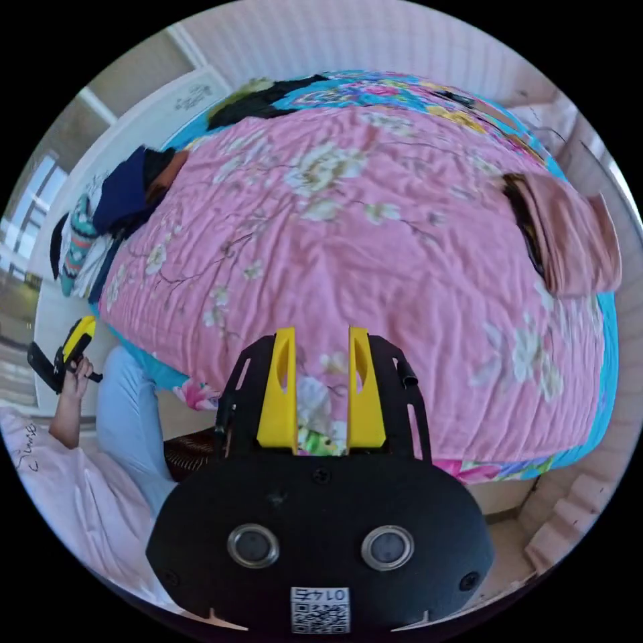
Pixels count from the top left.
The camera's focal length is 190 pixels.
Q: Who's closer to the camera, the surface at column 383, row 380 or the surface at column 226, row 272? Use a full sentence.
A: In this photo, of the surface at column 383, row 380 and the surface at column 226, row 272, the one closer to the camera is the surface at column 383, row 380.
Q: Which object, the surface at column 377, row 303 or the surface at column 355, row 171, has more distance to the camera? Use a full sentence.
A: Given the surface at column 377, row 303 and the surface at column 355, row 171, the farther one from the lens is the surface at column 355, row 171.
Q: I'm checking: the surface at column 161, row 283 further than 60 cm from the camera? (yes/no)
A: No
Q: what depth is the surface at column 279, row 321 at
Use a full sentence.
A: The depth at the surface at column 279, row 321 is 23.8 cm.
